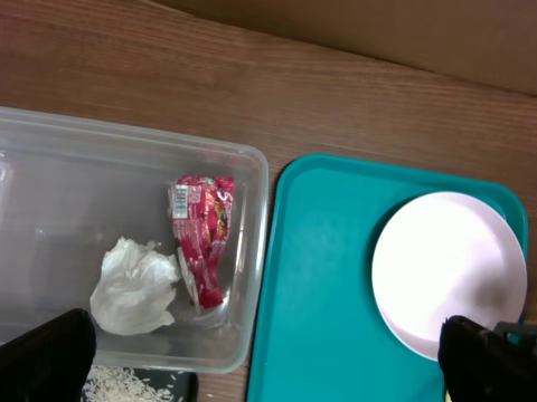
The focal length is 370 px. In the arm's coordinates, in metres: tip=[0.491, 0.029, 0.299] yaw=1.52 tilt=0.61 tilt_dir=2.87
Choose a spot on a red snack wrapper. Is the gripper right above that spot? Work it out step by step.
Red snack wrapper: at (201, 194)
Where the gripper would land: (225, 272)
Offset right in the picture ≈ -0.026 m
Offset up in the picture ≈ 0.079 m
Picture right, in the arm's axes = (cos(yaw), sin(yaw)) = (cos(1.52), sin(1.52)) = (0.051, 0.999)
Picture up, in the arm's axes = (-sin(yaw), cos(yaw)) = (-0.999, 0.051)
Move = offset right × picture right + offset up × picture up = -0.026 × (0.051, 0.999) + 0.079 × (-0.999, 0.051) = (-0.080, -0.022) m
New position = tip + move = (0.491, 0.029) + (-0.080, -0.022) = (0.411, 0.007) m
Distance to move = √((-0.080)² + (-0.022)²) = 0.083 m
Lined up (within 0.02 m)? 0.083 ≥ 0.02, so no
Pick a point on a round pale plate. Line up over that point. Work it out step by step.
Round pale plate: at (448, 262)
Where the gripper would land: (225, 272)
Offset right in the picture ≈ 0.260 m
Offset up in the picture ≈ 0.010 m
Picture right, in the arm's axes = (cos(yaw), sin(yaw)) = (cos(1.52), sin(1.52)) = (0.051, 0.999)
Picture up, in the arm's axes = (-sin(yaw), cos(yaw)) = (-0.999, 0.051)
Move = offset right × picture right + offset up × picture up = 0.260 × (0.051, 0.999) + 0.010 × (-0.999, 0.051) = (0.003, 0.260) m
New position = tip + move = (0.491, 0.029) + (0.003, 0.260) = (0.494, 0.289) m
Distance to move = √(0.003² + 0.260²) = 0.260 m
Already lined up (within 0.02 m)? 0.260 ≥ 0.02, so no
